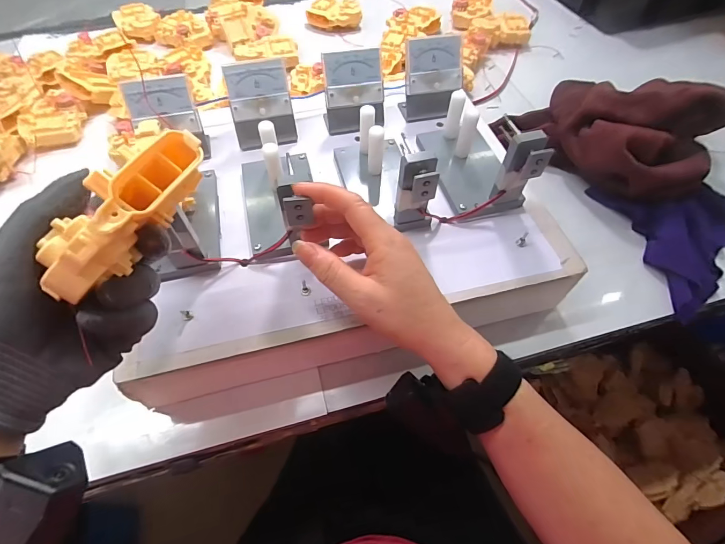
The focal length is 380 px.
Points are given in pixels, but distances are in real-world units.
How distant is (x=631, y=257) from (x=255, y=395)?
431mm

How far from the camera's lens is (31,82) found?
1.791ft

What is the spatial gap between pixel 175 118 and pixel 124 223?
0.255 metres

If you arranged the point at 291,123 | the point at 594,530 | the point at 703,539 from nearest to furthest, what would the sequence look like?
the point at 594,530 < the point at 291,123 < the point at 703,539

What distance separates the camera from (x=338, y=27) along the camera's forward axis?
683 mm

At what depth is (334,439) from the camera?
0.466 m

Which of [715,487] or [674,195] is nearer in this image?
[674,195]

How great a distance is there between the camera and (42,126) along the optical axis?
495 millimetres

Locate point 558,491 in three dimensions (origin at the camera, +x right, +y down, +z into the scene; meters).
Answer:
(0.125, 0.140, 0.249)

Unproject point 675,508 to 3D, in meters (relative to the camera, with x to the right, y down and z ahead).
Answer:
(0.640, 0.484, 0.803)

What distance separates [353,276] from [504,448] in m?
0.159

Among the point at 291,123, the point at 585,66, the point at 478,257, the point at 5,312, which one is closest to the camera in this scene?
the point at 5,312

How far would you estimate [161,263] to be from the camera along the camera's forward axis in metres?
0.323

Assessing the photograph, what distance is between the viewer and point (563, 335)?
15.00 inches

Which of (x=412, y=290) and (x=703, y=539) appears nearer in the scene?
(x=412, y=290)

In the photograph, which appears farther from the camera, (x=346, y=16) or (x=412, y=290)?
(x=346, y=16)

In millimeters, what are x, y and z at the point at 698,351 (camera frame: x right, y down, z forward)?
(914, 215, 1057)

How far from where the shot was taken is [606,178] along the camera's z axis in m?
0.449

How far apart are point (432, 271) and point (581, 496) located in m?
0.185

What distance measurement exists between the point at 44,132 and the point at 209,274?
1.263 ft

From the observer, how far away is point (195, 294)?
1.050 feet

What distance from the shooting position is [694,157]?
1.433ft

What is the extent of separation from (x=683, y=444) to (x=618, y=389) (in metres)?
0.169
